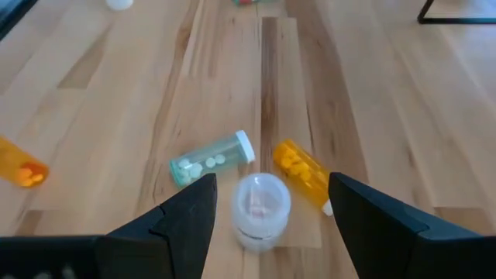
- If the image is turned a quarter turn counterclockwise, does the green bottle near column 212, row 164 end up lower or higher than the orange bottle near column 304, row 172?
- lower
- If you packed items into a bag while scanning the picture left to right, would the orange bottle near column 304, row 172 go in after the green bottle near column 212, row 164?
- yes
